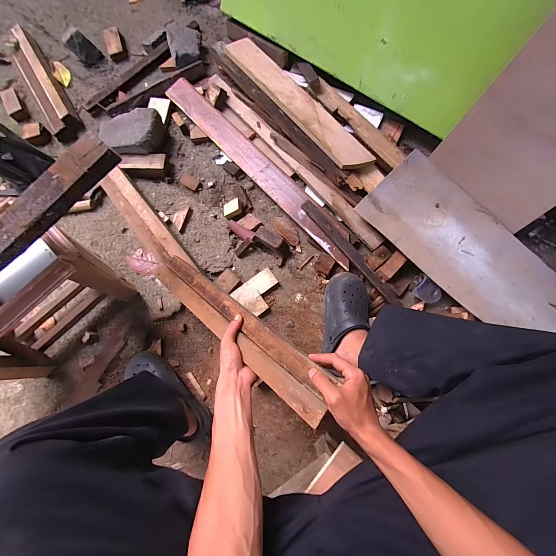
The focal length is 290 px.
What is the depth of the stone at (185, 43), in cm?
104.4
